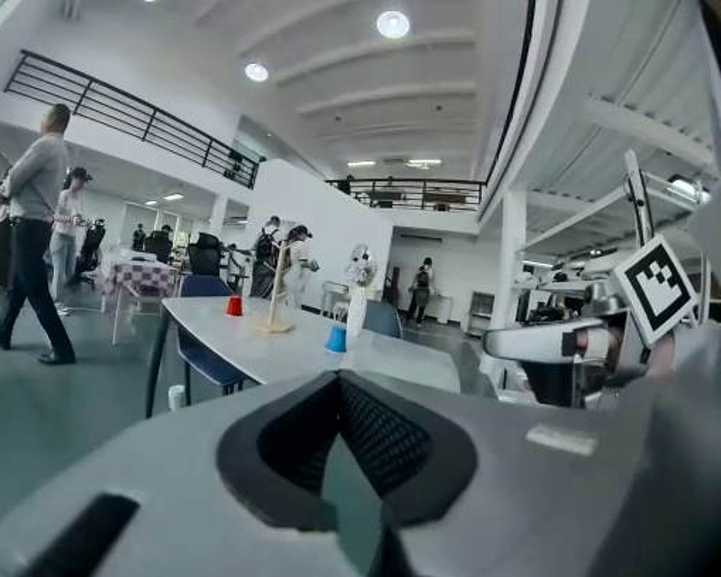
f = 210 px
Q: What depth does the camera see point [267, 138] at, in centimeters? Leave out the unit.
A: 569.4
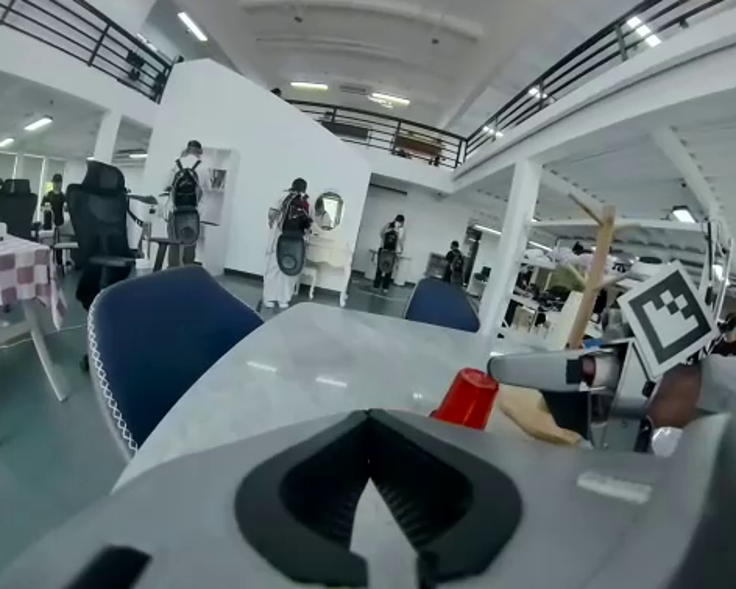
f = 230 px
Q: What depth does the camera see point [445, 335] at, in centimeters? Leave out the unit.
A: 61.4
